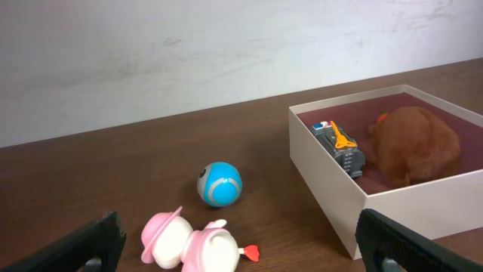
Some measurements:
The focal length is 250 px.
In an unmirrored copy of the camera image, which side of the brown plush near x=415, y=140 would the blue ball appear on: left or right?
left

Is this statement true or false: the brown plush is not to the left of the blue ball?
true

